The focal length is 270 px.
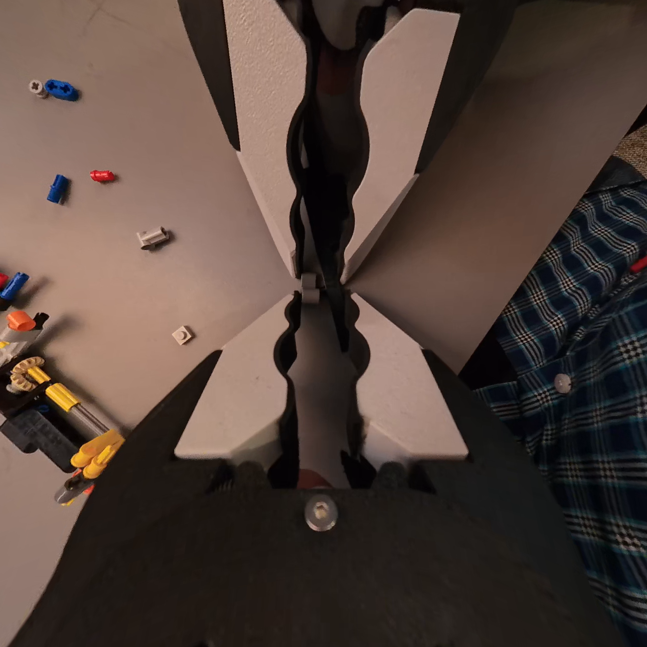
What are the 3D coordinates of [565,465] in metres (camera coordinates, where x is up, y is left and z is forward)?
(-0.065, -0.111, 0.125)

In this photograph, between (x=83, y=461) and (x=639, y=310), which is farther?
(x=83, y=461)

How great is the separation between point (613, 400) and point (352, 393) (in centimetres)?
10.9

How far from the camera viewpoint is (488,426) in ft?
0.224

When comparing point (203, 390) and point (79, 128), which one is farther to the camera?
point (79, 128)

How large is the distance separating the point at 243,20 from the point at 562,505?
0.219m

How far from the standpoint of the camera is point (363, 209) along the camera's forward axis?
113 mm

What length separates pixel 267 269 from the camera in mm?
155

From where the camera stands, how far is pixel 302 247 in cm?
13.4

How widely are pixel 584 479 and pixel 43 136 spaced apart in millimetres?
323

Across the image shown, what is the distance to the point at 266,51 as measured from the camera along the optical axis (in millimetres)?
83

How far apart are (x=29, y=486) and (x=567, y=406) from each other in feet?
0.970

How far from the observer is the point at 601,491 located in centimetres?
10.3

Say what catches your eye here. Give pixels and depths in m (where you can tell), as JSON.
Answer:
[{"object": "plaid shirt", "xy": [577, 350]}, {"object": "table", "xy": [175, 140], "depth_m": 0.155}]

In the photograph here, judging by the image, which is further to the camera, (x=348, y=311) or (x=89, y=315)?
(x=89, y=315)

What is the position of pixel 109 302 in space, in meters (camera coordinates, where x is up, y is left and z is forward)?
(0.012, 0.123, 0.156)

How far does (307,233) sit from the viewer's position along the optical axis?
6.11 inches

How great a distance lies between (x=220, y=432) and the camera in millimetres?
67
